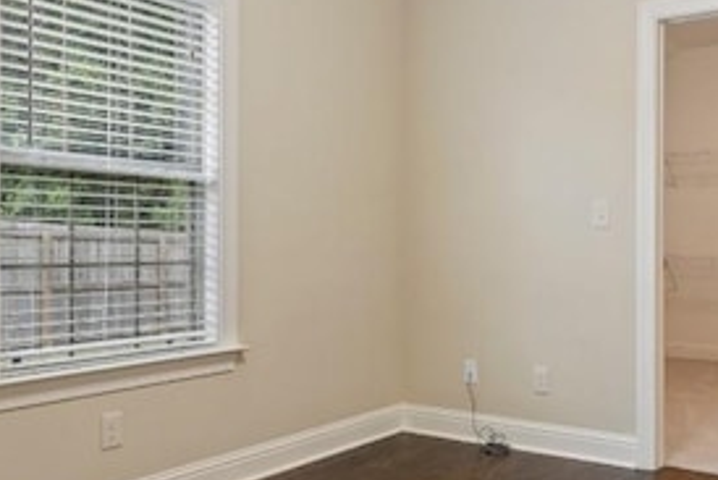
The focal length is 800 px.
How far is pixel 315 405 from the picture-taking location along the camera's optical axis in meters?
3.92

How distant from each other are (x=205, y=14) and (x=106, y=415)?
64.2 inches

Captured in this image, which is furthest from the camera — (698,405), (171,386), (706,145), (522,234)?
(706,145)

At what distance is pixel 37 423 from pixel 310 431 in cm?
132

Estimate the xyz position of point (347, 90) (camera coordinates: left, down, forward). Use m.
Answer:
(0.04, -0.75, 4.07)

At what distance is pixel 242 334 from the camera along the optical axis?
3584 mm

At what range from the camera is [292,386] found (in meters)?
3.81

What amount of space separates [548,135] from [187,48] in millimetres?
1686

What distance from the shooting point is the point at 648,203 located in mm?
3472

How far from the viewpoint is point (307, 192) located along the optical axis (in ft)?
12.7

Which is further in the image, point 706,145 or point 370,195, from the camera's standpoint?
point 706,145

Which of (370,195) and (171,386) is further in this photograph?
(370,195)

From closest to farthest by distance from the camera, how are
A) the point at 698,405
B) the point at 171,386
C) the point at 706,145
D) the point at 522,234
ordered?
the point at 171,386 → the point at 522,234 → the point at 698,405 → the point at 706,145

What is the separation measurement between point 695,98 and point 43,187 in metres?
5.18

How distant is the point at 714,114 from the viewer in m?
6.18

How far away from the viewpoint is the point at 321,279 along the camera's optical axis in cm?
396

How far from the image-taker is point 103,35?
3116mm

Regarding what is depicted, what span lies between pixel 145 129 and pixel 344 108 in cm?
112

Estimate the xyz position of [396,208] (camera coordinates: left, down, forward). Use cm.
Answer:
(-22, -17, 438)

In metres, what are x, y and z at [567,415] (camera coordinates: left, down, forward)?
(-1.01, 0.84, 3.77)

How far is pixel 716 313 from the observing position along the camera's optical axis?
6.28m

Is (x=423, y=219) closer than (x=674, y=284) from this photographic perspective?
Yes

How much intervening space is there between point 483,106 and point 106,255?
6.39 feet
